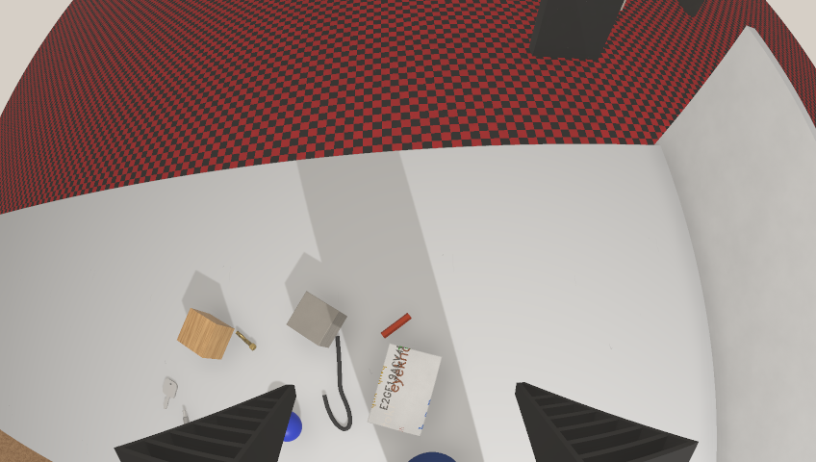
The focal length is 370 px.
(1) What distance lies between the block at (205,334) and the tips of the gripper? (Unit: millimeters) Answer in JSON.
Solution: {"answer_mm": 412}
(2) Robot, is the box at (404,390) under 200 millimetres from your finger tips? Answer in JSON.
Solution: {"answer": false}
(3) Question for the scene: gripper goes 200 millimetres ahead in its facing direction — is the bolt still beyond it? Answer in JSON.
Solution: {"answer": true}
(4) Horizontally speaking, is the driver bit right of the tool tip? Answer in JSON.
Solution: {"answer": false}
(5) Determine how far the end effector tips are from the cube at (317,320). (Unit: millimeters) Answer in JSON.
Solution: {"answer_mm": 330}
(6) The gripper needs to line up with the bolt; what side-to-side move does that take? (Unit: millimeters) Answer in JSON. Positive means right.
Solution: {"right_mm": -217}
